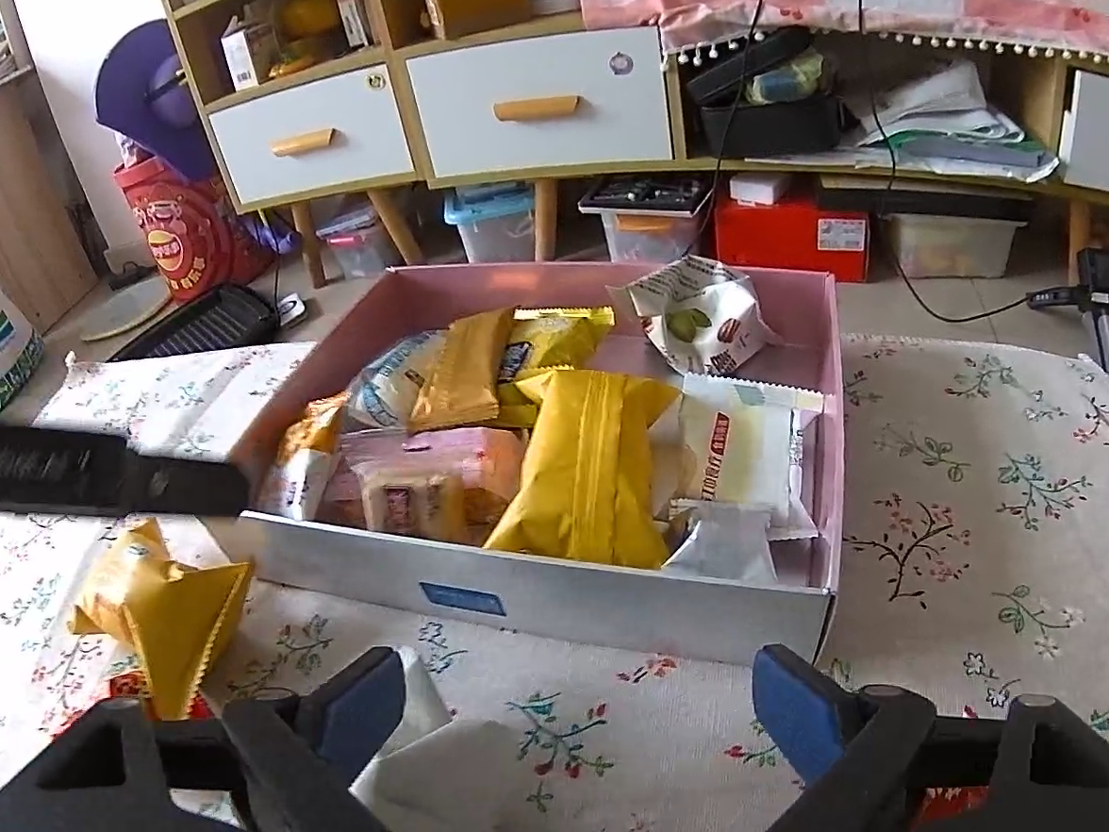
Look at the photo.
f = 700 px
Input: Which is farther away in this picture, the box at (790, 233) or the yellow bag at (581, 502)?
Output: box
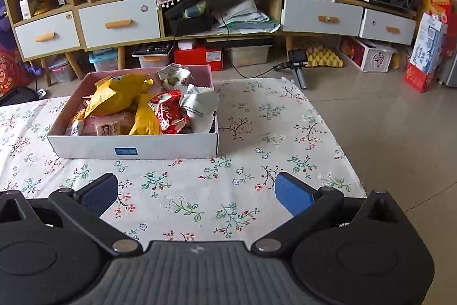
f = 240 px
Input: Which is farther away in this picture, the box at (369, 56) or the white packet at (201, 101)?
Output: box
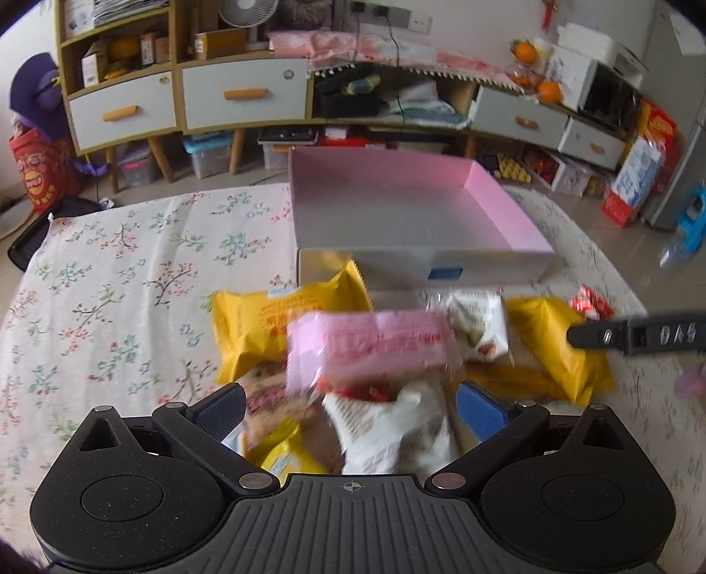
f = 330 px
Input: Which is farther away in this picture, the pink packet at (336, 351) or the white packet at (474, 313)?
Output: white packet
